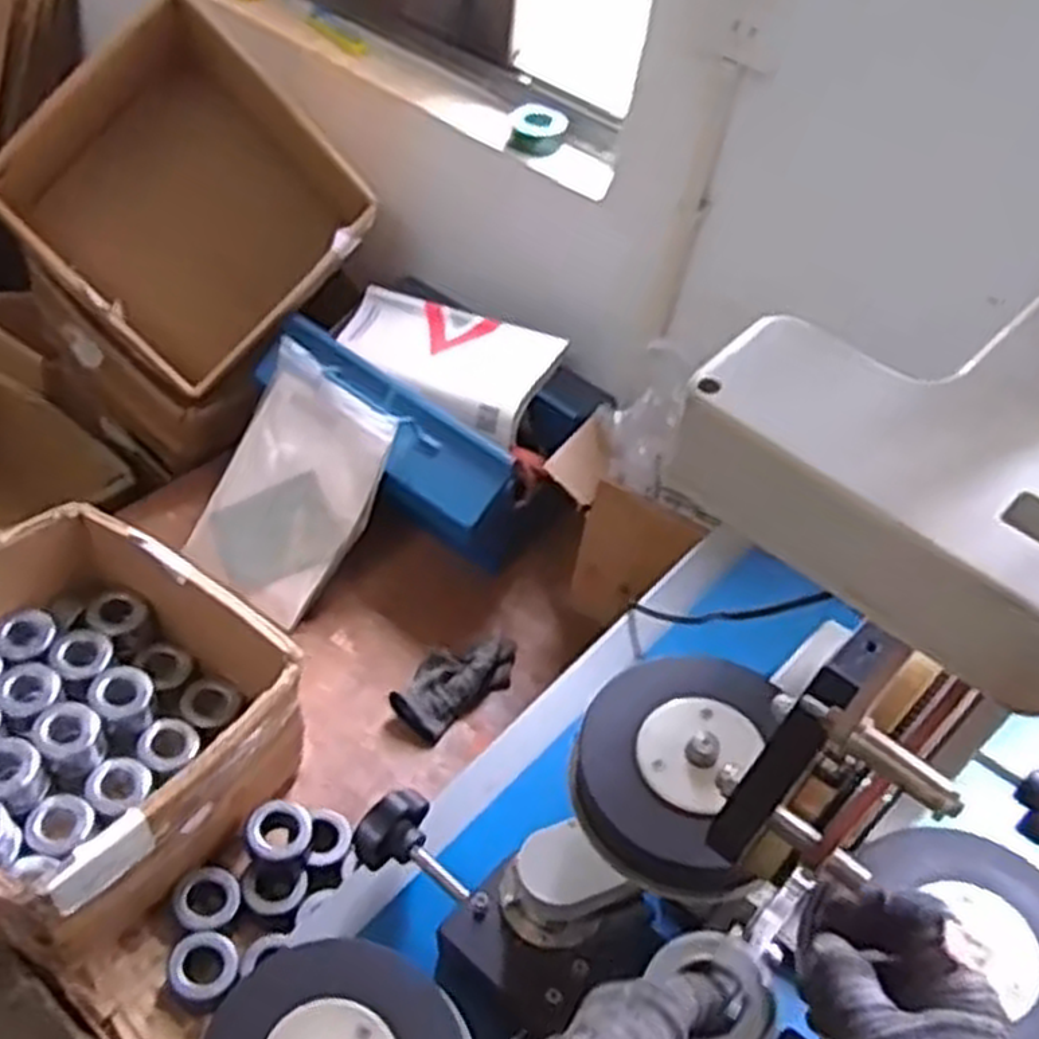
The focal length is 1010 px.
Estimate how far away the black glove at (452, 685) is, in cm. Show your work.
Endpoints: (401, 724), (508, 640)
True size ≈ 14.9 cm
Apparent size = √((508 - 401)² + (724 - 640)²) = 136 px
Distance = focal length · true size / apparent size = 1010 · 14.9 / 136 = 110.7 cm
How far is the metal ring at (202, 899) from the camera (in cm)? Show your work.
Endpoints: (171, 900), (242, 900)
True size ≈ 6.5 cm
Apparent size = 242 - 171 = 71 px
Distance = focal length · true size / apparent size = 1010 · 6.5 / 71 = 92.5 cm
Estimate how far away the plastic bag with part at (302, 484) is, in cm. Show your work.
Endpoints: (346, 388), (246, 602)
True size ≈ 27.0 cm
Apparent size = √((346 - 246)² + (602 - 388)²) = 236 px
Distance = focal length · true size / apparent size = 1010 · 27.0 / 236 = 115.6 cm
